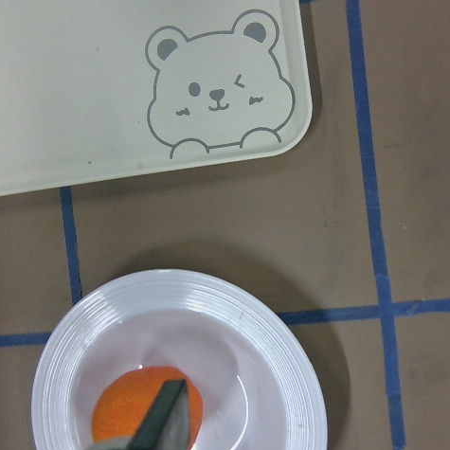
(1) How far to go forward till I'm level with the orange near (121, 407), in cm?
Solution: 11.9 centimetres ahead.
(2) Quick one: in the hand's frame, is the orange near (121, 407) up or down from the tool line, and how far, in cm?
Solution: The gripper should go 7.4 centimetres down.
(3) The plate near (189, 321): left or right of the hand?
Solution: Pretty sure it's left.
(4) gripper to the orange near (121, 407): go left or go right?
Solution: From what I can see, left.
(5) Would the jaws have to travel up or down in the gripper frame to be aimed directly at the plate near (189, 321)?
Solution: The gripper should go down.
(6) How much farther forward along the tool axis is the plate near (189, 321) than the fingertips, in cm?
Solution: That'd be 16.4 centimetres.
